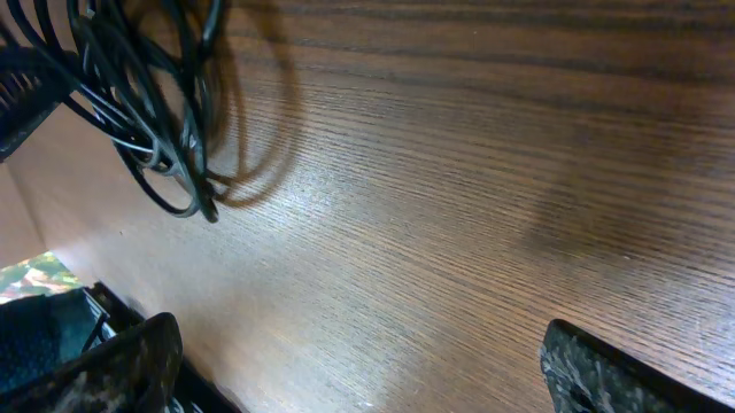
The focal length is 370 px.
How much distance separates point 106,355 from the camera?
0.071 m

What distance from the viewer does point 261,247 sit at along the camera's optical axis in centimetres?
22.3

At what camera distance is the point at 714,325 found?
94mm

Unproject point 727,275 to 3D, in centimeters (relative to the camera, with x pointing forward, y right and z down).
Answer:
(8.9, 8.8, 1.7)

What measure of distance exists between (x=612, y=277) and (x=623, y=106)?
4.8 centimetres

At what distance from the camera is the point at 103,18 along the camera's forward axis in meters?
0.216

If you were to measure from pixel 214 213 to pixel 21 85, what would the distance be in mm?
129

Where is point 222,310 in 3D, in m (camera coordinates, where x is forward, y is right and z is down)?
(0.294, -0.112, 0.083)

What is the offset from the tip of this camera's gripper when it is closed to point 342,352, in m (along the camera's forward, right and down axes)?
(0.112, -0.012, 0.047)

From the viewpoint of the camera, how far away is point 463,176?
4.88 inches

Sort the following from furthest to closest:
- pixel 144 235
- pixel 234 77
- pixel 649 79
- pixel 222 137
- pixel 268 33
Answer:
pixel 144 235, pixel 222 137, pixel 234 77, pixel 268 33, pixel 649 79

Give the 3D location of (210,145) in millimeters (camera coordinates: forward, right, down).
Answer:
(219, -91, -35)

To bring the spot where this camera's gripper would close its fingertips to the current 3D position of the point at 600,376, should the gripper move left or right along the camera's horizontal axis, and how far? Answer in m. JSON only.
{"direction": "right", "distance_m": 0.046}

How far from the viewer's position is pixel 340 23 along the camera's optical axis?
134mm

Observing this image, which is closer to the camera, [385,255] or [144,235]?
[385,255]

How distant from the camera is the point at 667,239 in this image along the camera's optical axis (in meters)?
0.094

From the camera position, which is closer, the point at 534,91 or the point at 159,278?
the point at 534,91

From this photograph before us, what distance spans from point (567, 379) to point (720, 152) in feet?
0.201

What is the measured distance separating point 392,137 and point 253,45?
0.269 ft

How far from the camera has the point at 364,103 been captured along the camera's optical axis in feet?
0.457

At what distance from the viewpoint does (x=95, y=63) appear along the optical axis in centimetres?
21.4

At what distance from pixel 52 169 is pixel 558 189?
24.62 inches

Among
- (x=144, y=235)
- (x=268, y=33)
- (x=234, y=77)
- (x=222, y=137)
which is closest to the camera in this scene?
(x=268, y=33)

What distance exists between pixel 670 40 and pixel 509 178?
49 millimetres

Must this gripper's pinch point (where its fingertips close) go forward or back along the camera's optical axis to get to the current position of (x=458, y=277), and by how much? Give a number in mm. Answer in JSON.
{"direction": "forward", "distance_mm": 45}

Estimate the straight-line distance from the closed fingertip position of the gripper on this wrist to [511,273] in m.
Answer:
0.059

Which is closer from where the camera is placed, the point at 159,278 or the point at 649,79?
the point at 649,79
